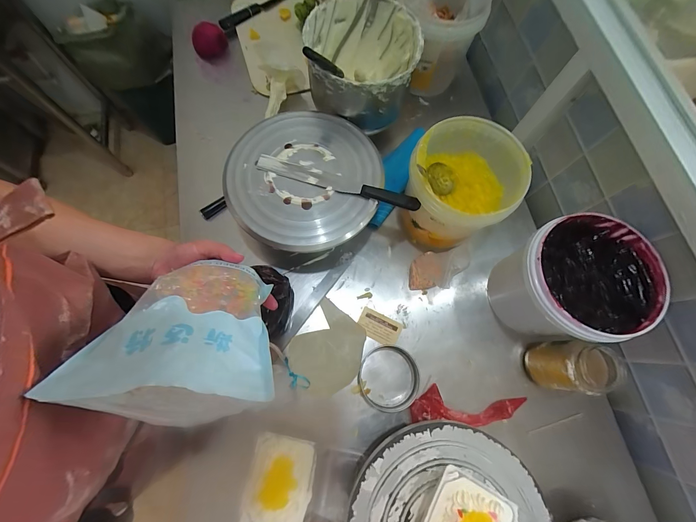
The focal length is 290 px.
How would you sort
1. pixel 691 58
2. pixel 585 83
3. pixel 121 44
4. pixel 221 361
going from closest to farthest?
1. pixel 221 361
2. pixel 585 83
3. pixel 121 44
4. pixel 691 58

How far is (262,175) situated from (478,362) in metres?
0.572

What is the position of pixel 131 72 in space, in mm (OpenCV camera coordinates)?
(-886, -771, 1197)

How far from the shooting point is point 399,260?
65.7 cm

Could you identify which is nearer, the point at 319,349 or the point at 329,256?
the point at 319,349

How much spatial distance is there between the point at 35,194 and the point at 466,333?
26.15 inches

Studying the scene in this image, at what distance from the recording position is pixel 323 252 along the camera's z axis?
643 mm

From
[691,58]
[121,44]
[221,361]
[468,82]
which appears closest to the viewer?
[221,361]

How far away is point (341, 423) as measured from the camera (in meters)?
0.555

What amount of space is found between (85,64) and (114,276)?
4.729ft

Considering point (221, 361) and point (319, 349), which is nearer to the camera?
point (221, 361)

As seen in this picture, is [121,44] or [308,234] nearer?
[308,234]

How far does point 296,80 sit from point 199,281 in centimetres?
67.4

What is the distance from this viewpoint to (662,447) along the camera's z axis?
53.5cm

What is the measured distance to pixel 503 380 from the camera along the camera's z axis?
58.9cm

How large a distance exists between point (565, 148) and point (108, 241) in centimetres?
82.4

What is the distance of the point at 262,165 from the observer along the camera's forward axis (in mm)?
563

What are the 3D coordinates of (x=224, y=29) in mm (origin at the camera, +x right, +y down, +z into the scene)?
(-372, -699, 884)

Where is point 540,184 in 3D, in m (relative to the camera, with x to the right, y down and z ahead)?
(0.464, -0.184, 0.705)

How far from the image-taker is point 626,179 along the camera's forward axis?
0.502m

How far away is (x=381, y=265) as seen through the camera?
657 millimetres

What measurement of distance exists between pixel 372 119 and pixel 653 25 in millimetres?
1433

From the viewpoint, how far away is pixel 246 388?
0.234 meters
